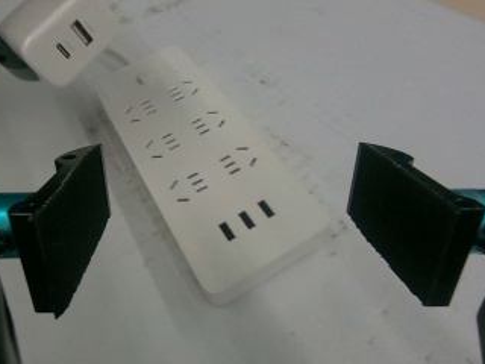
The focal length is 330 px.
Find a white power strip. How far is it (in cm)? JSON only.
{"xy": [244, 216], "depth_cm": 20.1}
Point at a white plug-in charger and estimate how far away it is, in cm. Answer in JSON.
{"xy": [56, 32], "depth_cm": 15.8}
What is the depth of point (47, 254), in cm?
7.6
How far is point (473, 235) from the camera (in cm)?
7.3
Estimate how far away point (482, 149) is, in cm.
23.8
